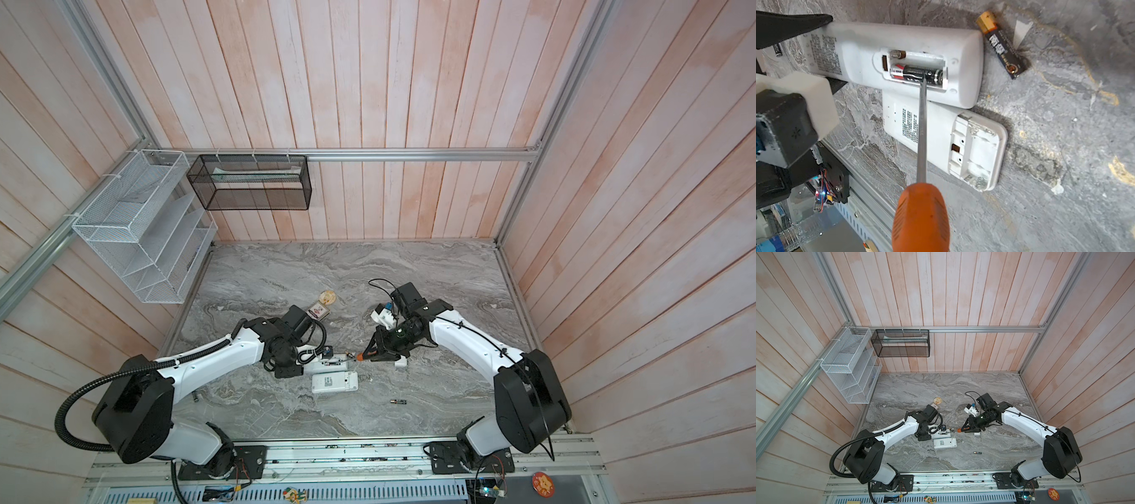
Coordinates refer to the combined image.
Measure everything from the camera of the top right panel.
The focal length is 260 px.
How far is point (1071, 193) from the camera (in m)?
0.162
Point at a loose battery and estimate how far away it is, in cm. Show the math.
Pixel: (1002, 50)
Opposite edges: (981, 14), (1019, 75)
Size in the image = sqrt((1019 - 981)**2 + (75 - 14)**2) = 72 px
True size ~ 4.3 cm
Distance = focal length * true size / size in the image = 260 * 4.3 / 72 = 15.5 cm
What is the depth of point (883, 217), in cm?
37.0
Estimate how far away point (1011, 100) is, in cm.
17.3
